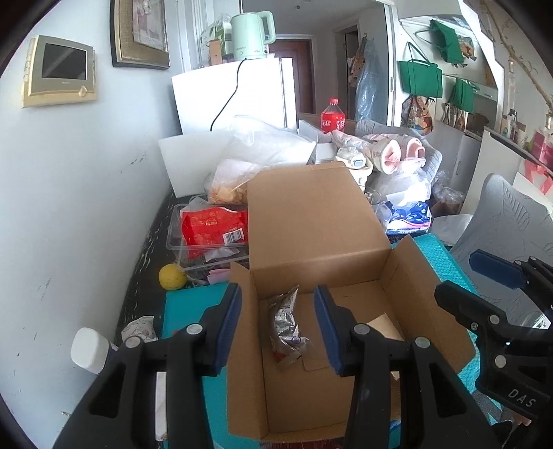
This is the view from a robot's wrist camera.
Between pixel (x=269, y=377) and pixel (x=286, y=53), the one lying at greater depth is pixel (x=286, y=53).
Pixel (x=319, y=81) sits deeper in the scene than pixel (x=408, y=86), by 158.2 cm.
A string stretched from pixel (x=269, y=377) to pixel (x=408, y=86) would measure 201.8 cm.
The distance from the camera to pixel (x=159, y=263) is 45.2 cm.
